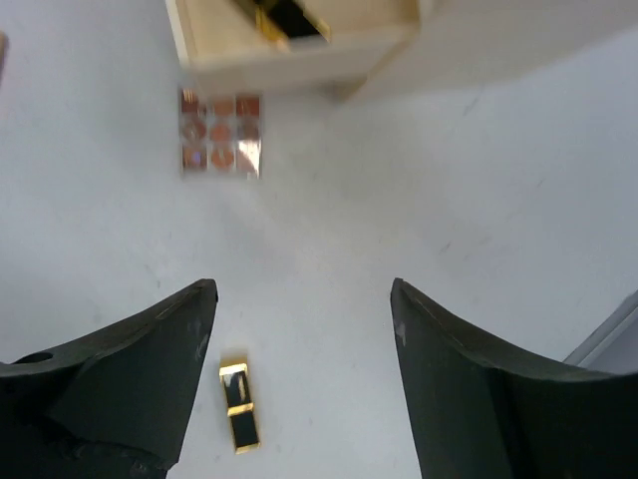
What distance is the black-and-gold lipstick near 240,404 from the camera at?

About 33.4 centimeters

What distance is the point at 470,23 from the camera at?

About 32.1 centimeters

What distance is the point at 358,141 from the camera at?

About 31.9 centimeters

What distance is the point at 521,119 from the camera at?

About 34.3 centimeters

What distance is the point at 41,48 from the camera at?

About 26.8 centimeters

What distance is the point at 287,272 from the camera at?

About 32.6 centimeters

